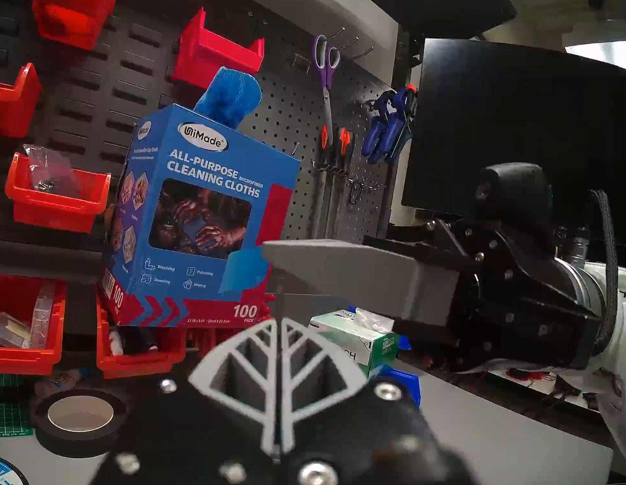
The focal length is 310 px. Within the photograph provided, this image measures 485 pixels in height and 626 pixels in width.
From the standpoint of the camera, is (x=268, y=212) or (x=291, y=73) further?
(x=291, y=73)

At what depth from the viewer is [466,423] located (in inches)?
21.59

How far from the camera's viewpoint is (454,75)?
0.598 meters

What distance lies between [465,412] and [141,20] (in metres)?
0.929

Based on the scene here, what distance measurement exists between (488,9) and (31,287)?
105.0cm

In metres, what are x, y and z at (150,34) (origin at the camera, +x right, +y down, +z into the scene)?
(-0.262, -0.345, 0.445)

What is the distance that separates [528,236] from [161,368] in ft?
1.305

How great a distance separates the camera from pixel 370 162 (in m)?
0.774

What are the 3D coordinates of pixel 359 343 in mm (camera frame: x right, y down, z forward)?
(73, 153, 474)

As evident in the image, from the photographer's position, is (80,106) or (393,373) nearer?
(80,106)

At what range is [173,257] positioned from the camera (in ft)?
1.046

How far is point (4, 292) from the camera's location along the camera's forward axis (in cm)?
33.5

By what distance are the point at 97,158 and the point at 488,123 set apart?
2.263 ft

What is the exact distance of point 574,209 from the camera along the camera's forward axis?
0.536 m

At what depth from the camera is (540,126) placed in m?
0.546

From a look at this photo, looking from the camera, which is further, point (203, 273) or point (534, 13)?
point (534, 13)

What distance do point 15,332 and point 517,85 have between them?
0.890 meters

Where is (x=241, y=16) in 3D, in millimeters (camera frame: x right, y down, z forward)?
(-131, -435, 544)

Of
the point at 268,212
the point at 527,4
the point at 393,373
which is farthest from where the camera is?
the point at 527,4

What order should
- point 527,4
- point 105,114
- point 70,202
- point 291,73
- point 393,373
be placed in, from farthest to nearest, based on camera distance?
point 527,4
point 291,73
point 393,373
point 105,114
point 70,202

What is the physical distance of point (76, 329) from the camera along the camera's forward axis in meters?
0.424

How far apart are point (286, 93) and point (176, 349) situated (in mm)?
530

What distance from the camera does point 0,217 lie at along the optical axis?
349mm
